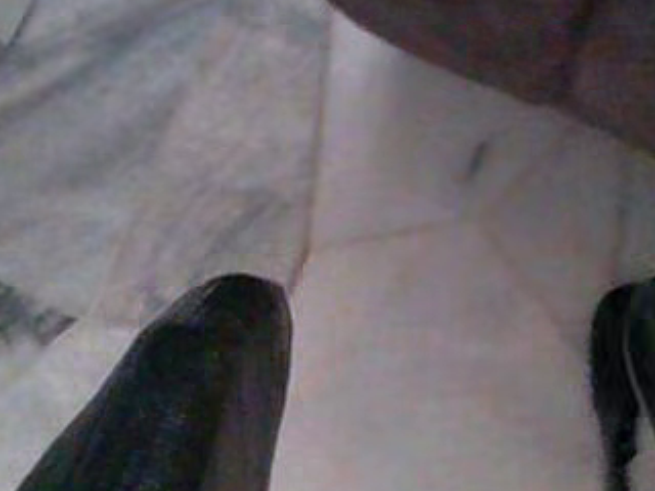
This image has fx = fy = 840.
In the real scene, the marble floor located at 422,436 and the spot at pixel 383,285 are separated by twelve centimetres, point to point.
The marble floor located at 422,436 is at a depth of sixty-three centimetres.
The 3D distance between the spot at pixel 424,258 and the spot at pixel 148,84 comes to twenty-six centimetres.
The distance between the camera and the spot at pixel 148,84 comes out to sixty-nine centimetres.
